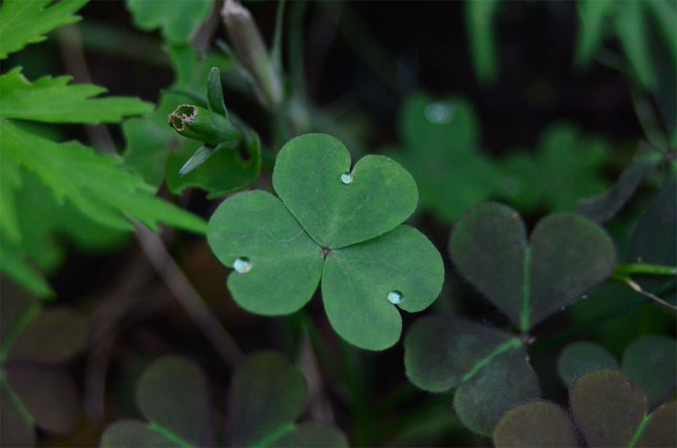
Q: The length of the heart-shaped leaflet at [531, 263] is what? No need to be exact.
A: 16 millimeters
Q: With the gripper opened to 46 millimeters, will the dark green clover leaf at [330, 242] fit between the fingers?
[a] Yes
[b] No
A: a
